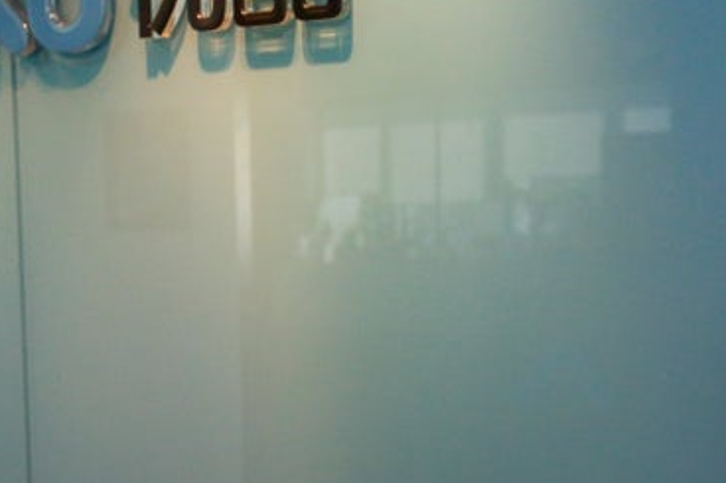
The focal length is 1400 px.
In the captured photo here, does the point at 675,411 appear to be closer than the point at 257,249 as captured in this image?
Yes

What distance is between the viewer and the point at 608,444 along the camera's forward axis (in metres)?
2.10

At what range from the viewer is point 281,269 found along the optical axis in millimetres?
2466

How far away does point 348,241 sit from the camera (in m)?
2.37

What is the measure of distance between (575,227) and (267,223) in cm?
61

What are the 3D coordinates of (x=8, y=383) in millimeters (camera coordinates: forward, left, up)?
(2876, 717, -288)

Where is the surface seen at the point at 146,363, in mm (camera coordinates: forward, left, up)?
(2657, 406, -231)

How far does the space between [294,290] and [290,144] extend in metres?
0.25

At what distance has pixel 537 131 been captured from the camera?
2.14 metres

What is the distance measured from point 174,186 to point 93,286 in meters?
0.29

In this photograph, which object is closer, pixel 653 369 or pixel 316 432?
pixel 653 369

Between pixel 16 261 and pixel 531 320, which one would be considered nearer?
pixel 531 320

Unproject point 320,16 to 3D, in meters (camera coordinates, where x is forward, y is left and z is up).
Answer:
(2.33, 0.07, 0.37)

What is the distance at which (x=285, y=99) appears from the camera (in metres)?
2.42

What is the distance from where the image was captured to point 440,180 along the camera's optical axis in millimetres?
2250

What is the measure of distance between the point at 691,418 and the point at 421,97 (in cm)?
67

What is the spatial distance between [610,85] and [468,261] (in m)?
0.37

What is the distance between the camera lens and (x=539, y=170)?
2.15 meters

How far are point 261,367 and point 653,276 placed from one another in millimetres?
776

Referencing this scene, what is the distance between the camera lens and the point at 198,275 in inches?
102

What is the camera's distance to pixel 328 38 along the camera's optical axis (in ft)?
7.72
